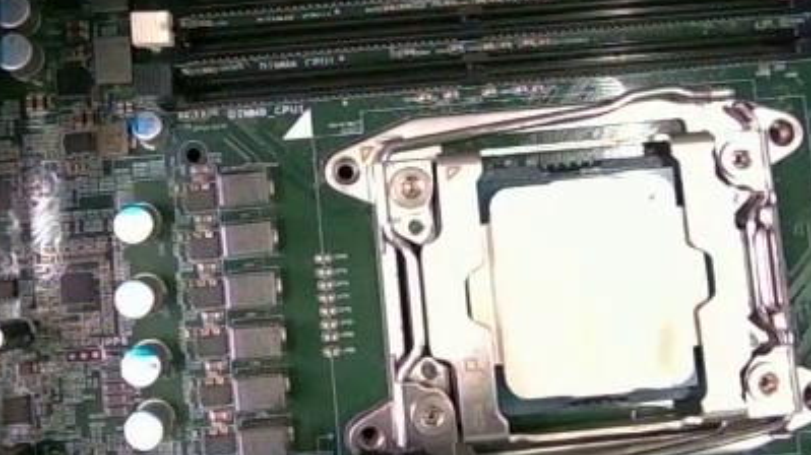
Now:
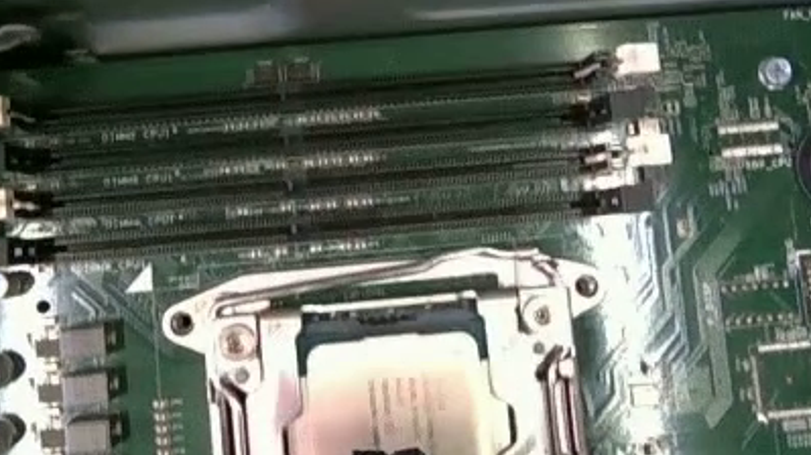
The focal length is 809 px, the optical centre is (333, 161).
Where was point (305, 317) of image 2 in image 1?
[485, 162]
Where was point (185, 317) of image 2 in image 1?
[349, 166]
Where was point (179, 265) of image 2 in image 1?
[341, 109]
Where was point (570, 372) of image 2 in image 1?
[770, 221]
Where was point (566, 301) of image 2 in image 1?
[764, 146]
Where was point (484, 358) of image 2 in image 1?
[680, 204]
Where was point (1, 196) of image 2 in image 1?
[162, 18]
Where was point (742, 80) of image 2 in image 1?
out of view
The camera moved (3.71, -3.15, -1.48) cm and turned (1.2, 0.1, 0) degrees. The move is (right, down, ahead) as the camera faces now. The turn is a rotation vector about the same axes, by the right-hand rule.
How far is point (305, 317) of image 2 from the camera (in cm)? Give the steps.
Match in image 1: (485, 162)
Lens distortion: small
Corrected for the turn = (485, 162) rotated by (-1.2, -0.1, 0) degrees = (484, 179)
Shift in x = 484 − 305 = 179 px
Pixels from centre = 484 − 333 = 151 px
Depth = (focal length × move right − pixels from centre × move ahead) ÷ shift = (809 × 3.71 − 151 × (-1.48)) ÷ 179 = (3001.39 − (-223.48)) ÷ 179 = 3224.87 ÷ 179 = 18.0 cm
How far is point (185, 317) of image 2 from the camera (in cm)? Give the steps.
Match in image 1: (349, 166)
Lens distortion: small
Corrected for the turn = (349, 166) rotated by (-1.2, -0.1, 0) degrees = (348, 183)
Shift in x = 348 − 185 = 163 px
Pixels from centre = 348 − 333 = 15 px
Depth = (focal length × move right − pixels from centre × move ahead) ÷ shift = (809 × 3.71 − 15 × (-1.48)) ÷ 163 = (3001.39 − (-22.2)) ÷ 163 = 3023.59 ÷ 163 = 18.5 cm
